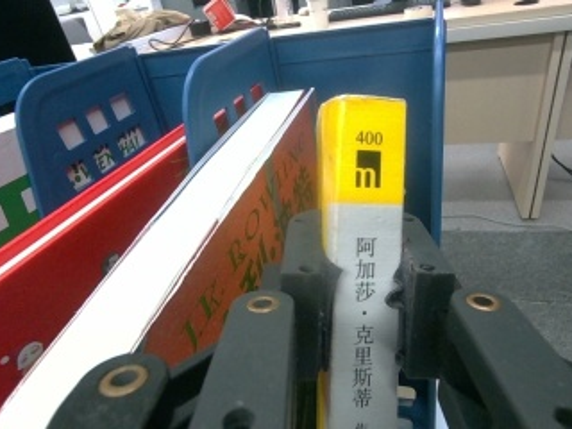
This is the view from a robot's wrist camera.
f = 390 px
Q1. What is the depth value of the yellow book at (365, 179) in centimetres?
A1. 8.2

Q2. Which is at less depth: the spot at (521, 347) or the spot at (565, 326)?
A2. spot at (521, 347)

Q3. From the camera, how far is the spot at (102, 99) in centimetres?
A3. 20.6

